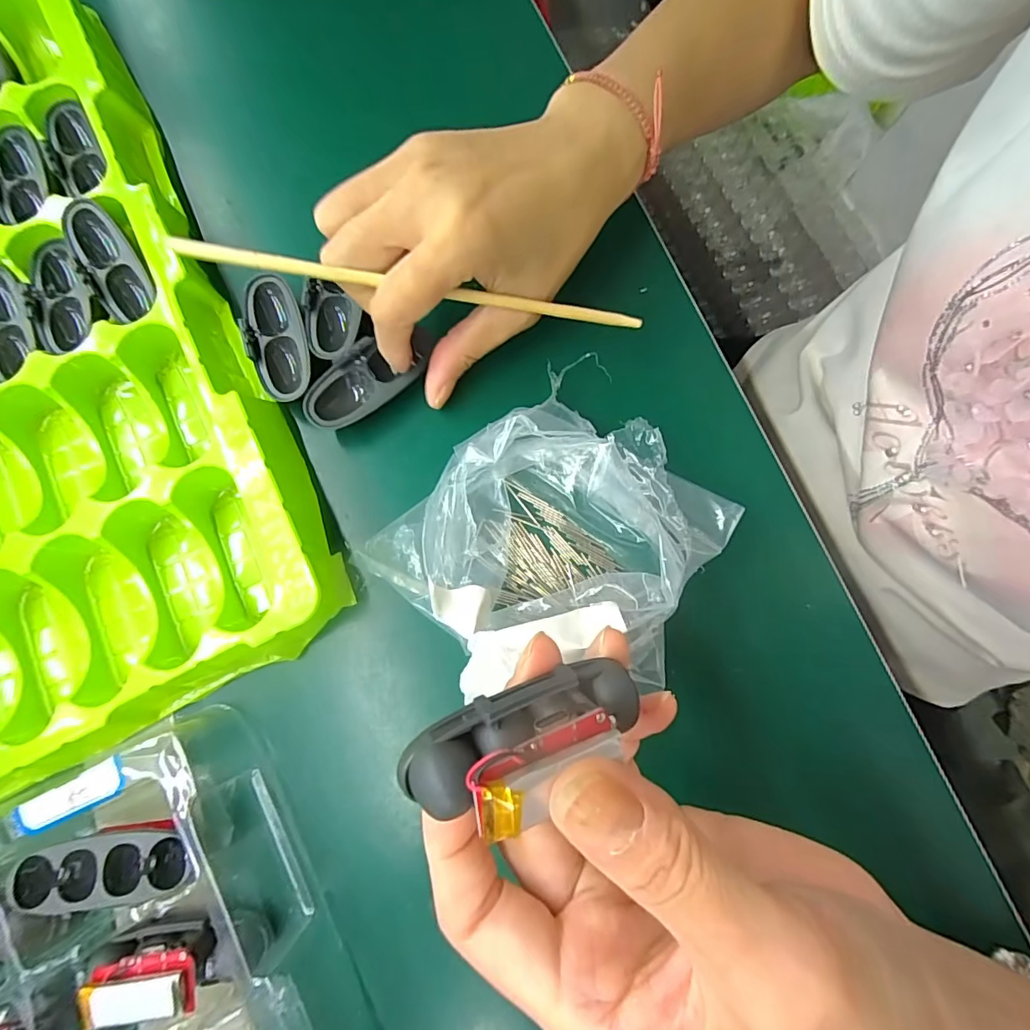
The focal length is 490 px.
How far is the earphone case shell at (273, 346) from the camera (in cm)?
23.7
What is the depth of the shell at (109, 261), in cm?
23.3
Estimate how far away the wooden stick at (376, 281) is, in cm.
20.4
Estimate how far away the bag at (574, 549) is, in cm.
20.8
